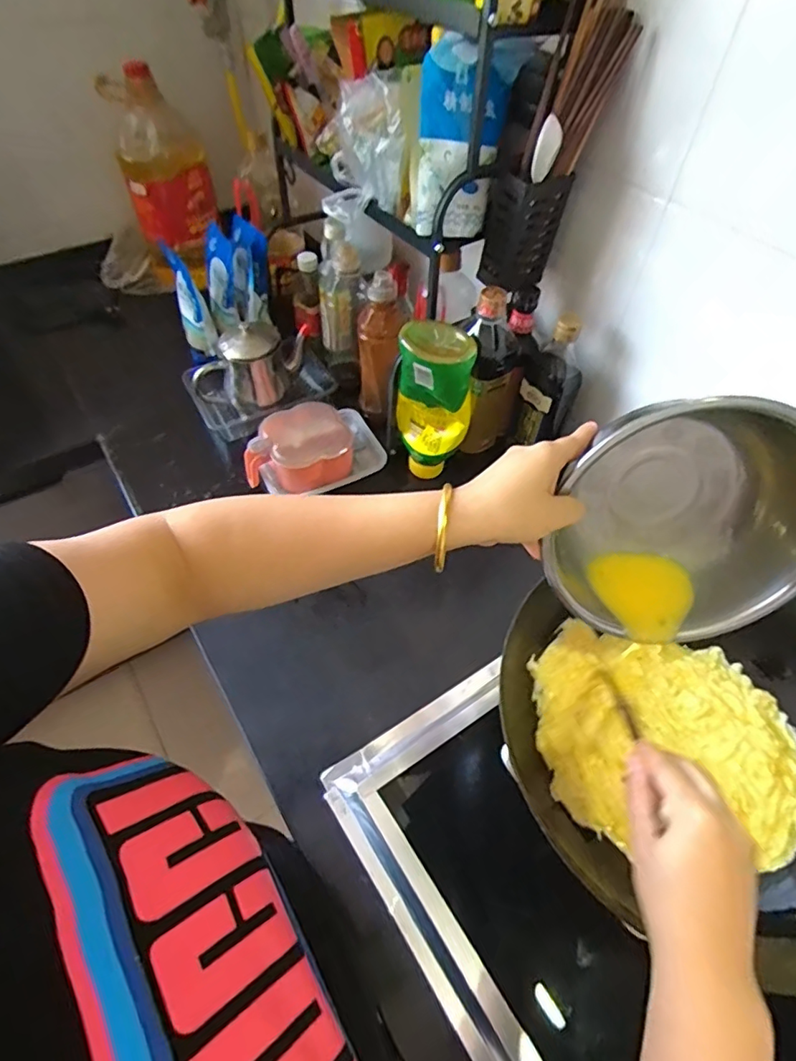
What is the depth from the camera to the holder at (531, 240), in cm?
62.6
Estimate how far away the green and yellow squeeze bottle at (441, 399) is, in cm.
72.0
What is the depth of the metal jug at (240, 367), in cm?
82.3
